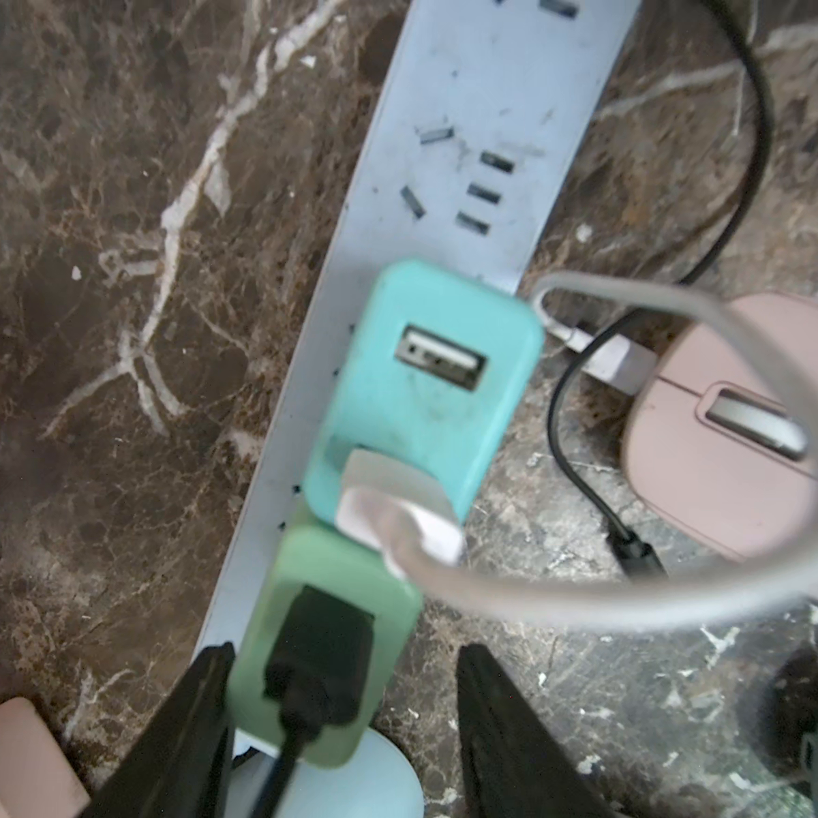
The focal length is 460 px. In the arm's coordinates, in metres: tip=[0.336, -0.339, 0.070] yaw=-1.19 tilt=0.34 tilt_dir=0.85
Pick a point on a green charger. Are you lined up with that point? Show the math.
Green charger: at (392, 628)
Spot straight below the gripper: (344, 668)
Gap right in the image ≈ 0.010 m
Gap up in the image ≈ 0.022 m
Image right, in the arm's axes = (cos(yaw), sin(yaw)) = (cos(-1.19), sin(-1.19)) = (0.372, -0.928)
Image up, in the arm's axes = (-sin(yaw), cos(yaw)) = (0.928, 0.372)
Move = gap right × image right + gap up × image up = 0.010 × (0.372, -0.928) + 0.022 × (0.928, 0.372) = (0.024, -0.001) m
Goal = tip + move = (0.336, -0.339) + (0.024, -0.001) = (0.360, -0.340) m
Distance to move = √(0.024² + (-0.001)²) = 0.024 m
Lined up (within 0.02 m)? 0.024 ≥ 0.02, so no
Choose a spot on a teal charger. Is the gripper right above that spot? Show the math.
Teal charger: at (426, 397)
Spot straight below the gripper: (344, 668)
Gap right in the image ≈ 0.015 m
Gap up in the image ≈ 0.056 m
Image right, in the arm's axes = (cos(yaw), sin(yaw)) = (cos(-1.19), sin(-1.19)) = (0.372, -0.928)
Image up, in the arm's axes = (-sin(yaw), cos(yaw)) = (0.928, 0.372)
Move = gap right × image right + gap up × image up = 0.015 × (0.372, -0.928) + 0.056 × (0.928, 0.372) = (0.058, 0.007) m
Goal = tip + move = (0.336, -0.339) + (0.058, 0.007) = (0.394, -0.332) m
Distance to move = √(0.058² + 0.007²) = 0.058 m
Lined up (within 0.02 m)? 0.058 ≥ 0.02, so no
